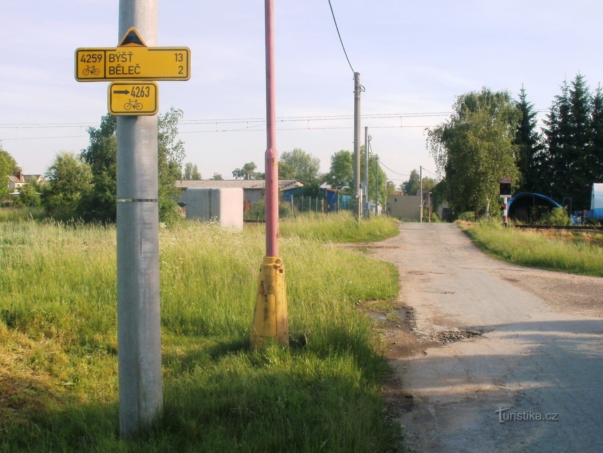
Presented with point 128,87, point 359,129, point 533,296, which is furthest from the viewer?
point 359,129

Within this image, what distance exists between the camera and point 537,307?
28.4 feet

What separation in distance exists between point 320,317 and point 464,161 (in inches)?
1346

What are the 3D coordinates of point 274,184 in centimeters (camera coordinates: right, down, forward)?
(-29, -45, 589)

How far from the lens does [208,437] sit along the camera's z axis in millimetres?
3489

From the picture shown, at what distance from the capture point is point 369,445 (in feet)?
11.4

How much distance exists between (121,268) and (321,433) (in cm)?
167

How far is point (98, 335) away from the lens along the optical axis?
6495 millimetres

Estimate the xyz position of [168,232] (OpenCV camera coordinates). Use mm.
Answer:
(-2787, 134, 11469)

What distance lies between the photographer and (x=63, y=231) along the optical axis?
11130mm

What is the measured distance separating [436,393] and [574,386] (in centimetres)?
127

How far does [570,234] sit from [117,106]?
2198 cm

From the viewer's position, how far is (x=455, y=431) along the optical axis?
4051 mm

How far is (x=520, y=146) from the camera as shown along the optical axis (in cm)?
4814

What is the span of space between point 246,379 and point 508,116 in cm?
4542

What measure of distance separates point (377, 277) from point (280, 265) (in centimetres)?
520

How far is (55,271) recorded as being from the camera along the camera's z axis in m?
8.21

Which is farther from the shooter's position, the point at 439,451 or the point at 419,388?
the point at 419,388

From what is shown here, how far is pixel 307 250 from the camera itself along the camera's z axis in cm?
1143

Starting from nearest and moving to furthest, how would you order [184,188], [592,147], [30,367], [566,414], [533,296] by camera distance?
1. [566,414]
2. [30,367]
3. [533,296]
4. [592,147]
5. [184,188]

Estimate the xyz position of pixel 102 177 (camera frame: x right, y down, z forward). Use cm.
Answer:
(-965, -238, 2657)

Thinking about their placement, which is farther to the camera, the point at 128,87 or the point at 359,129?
the point at 359,129

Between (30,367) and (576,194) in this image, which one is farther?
(576,194)
